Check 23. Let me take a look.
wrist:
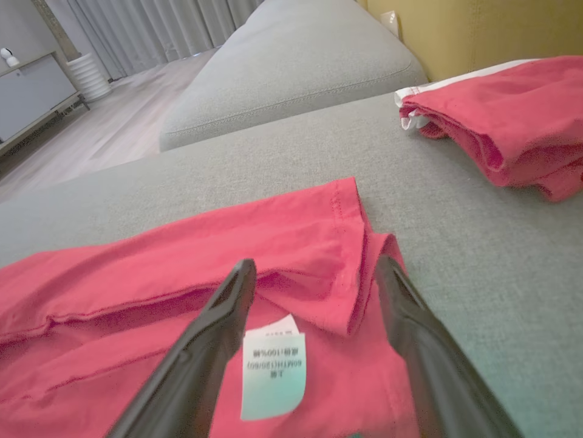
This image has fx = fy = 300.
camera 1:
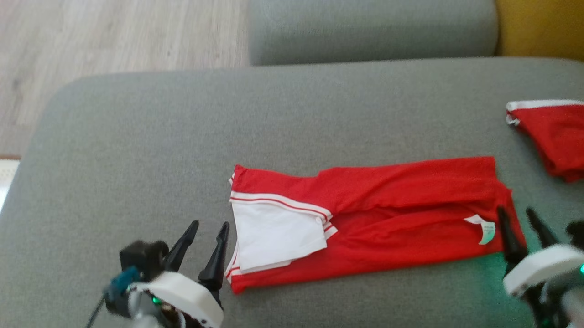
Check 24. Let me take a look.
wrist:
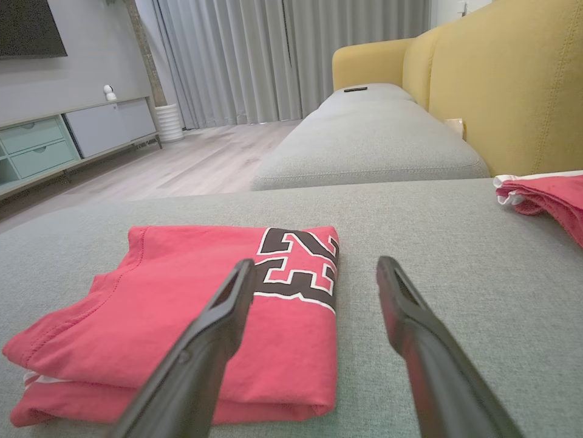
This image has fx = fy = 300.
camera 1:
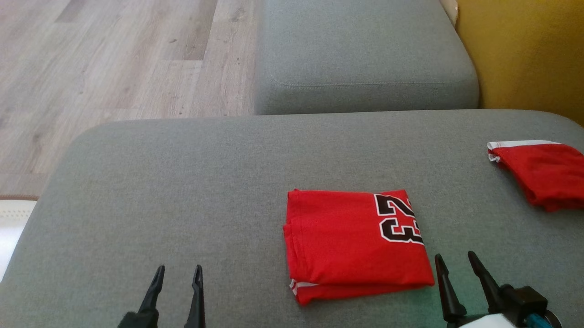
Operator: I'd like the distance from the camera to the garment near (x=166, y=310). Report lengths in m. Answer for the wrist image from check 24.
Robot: 0.20
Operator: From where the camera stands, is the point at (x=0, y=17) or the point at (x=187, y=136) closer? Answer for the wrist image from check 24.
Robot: point at (x=0, y=17)
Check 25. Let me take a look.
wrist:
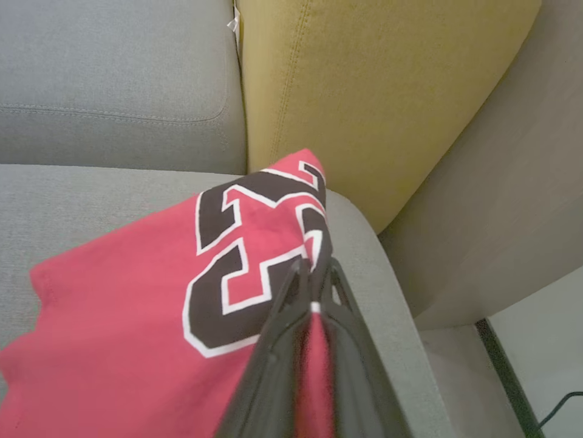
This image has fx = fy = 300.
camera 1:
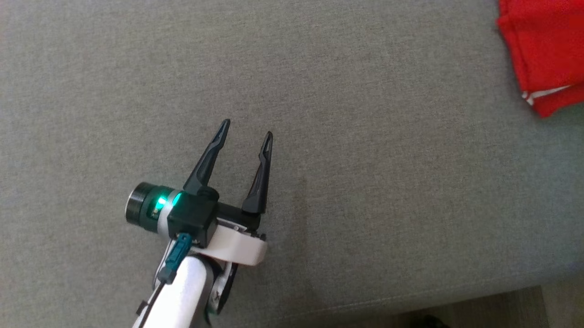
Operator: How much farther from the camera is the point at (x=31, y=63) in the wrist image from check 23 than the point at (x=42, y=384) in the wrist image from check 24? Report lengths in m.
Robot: 2.16
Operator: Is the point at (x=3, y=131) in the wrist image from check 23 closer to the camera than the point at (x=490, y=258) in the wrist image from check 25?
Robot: no
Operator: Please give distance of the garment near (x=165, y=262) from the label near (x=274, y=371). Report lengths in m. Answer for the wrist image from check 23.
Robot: 0.11
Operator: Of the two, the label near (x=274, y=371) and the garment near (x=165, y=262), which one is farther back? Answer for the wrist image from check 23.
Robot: garment
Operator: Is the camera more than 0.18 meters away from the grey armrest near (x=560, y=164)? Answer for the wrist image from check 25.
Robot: yes
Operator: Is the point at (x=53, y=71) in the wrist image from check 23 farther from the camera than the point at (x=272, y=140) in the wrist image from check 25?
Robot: yes
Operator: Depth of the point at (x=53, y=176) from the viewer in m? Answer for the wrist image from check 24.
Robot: 2.41
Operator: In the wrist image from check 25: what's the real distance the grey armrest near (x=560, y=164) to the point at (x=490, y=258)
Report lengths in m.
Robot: 0.15
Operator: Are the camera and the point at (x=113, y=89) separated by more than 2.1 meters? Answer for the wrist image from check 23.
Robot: yes
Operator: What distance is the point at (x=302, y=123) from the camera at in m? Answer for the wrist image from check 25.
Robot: 0.40
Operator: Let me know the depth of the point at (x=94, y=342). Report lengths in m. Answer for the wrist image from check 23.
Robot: 0.17
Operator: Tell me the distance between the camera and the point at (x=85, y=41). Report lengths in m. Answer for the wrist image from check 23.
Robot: 3.43
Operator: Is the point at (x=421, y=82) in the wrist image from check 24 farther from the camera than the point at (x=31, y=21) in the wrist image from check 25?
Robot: yes
